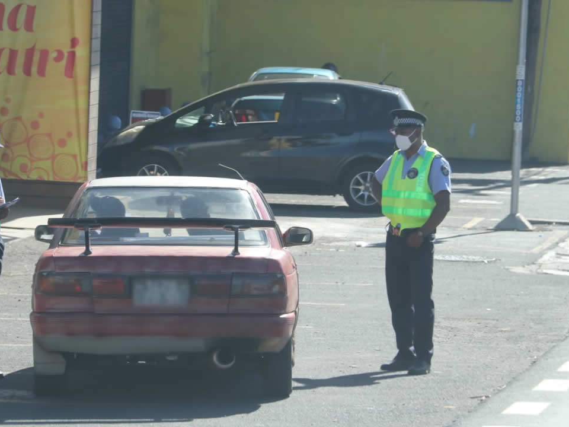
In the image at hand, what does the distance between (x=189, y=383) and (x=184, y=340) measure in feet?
6.69

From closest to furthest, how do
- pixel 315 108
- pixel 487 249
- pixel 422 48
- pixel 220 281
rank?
pixel 220 281, pixel 487 249, pixel 315 108, pixel 422 48

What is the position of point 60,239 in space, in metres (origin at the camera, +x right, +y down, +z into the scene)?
(-1.39, 0.16, 14.25)

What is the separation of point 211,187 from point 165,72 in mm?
37501

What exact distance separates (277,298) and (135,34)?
1438 inches

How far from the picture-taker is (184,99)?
52.8 meters

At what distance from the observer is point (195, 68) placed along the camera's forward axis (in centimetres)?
5261

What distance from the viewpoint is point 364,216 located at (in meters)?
33.8

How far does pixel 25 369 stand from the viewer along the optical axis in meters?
16.0

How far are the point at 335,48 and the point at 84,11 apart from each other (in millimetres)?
21120

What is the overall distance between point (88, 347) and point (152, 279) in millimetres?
543

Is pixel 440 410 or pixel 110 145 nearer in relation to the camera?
pixel 440 410

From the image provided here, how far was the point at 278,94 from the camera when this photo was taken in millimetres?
34594

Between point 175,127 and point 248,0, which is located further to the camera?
point 248,0

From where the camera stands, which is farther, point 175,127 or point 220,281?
point 175,127

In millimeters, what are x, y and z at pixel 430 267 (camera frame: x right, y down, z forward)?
(1036, 386, 16416)

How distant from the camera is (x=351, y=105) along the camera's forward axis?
3420 cm

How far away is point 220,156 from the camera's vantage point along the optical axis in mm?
34243

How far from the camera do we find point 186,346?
13386 millimetres

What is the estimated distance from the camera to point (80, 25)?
32.0 m

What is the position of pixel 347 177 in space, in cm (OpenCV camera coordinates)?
(94, -54, 3417)

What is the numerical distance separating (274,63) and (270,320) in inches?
1588

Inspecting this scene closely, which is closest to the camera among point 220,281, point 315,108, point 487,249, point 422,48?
point 220,281
